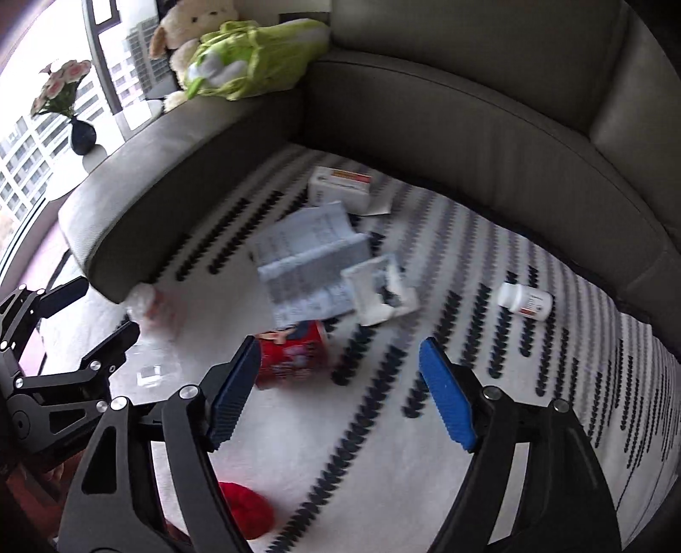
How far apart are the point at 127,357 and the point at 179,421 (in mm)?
372

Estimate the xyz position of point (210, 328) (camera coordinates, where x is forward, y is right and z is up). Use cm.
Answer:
(32.1, -17.7, -7.4)

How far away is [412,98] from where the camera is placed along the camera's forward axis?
382 millimetres

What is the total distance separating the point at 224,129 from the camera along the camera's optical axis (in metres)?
0.353

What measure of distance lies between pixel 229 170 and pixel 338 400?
0.407 metres

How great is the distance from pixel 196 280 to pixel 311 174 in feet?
0.934

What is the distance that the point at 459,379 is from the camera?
0.081m

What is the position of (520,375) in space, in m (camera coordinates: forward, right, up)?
(0.294, 0.264, -0.149)

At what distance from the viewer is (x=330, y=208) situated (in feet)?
1.287

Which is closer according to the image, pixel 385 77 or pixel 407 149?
pixel 385 77

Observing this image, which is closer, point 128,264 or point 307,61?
point 128,264

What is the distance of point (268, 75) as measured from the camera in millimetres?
338

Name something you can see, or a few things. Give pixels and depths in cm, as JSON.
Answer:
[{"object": "white patterned rug", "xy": [426, 489], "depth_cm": 22.6}, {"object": "small open carton", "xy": [379, 294], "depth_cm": 32.7}, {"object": "unfolded paper leaflet", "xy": [307, 264], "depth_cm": 33.9}, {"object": "white pill bottle", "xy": [526, 300], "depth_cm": 31.2}, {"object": "white box", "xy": [341, 187], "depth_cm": 38.7}, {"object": "red printed can", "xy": [294, 353], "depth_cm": 25.1}]

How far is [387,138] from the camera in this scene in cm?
47.4

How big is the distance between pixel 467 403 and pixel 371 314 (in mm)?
260

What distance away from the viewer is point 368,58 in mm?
391

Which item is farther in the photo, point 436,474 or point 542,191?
point 542,191

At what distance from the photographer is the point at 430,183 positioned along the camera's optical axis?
498 mm
